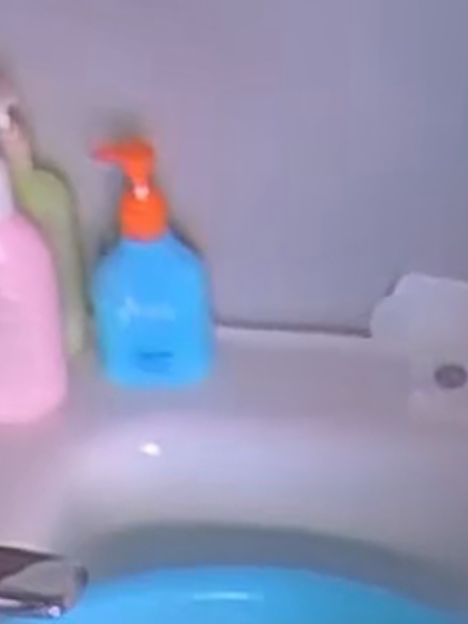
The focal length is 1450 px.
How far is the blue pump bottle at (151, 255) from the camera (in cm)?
99.6
